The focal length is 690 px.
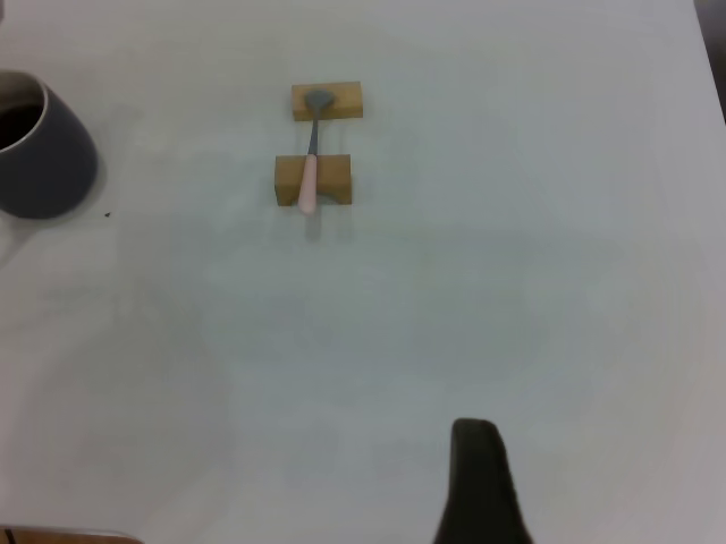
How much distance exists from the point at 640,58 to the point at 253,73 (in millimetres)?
327

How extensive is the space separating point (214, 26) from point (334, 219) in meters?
0.229

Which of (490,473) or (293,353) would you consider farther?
(293,353)

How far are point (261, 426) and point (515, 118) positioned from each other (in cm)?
31.6

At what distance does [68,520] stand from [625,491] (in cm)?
33.1

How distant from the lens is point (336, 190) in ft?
1.660

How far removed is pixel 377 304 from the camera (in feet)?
1.566

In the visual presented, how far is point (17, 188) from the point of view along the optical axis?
0.477 metres

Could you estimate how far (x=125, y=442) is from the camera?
43.4cm

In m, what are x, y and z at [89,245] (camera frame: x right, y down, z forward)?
(-0.195, -0.024, 0.504)

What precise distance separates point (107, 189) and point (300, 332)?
7.60 inches

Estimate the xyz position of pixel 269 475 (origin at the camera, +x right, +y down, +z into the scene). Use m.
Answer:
(-0.054, 0.121, 0.422)

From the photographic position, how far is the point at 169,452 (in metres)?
0.430

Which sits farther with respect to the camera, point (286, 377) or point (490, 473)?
point (286, 377)

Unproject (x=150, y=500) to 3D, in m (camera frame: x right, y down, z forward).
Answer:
(-0.124, 0.134, 0.417)

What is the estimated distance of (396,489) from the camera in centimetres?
41.7

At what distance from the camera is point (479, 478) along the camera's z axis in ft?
0.333

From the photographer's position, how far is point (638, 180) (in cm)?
52.7

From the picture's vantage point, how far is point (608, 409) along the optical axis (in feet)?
1.443

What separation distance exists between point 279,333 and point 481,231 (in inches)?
6.50

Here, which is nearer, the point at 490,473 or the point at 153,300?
the point at 490,473
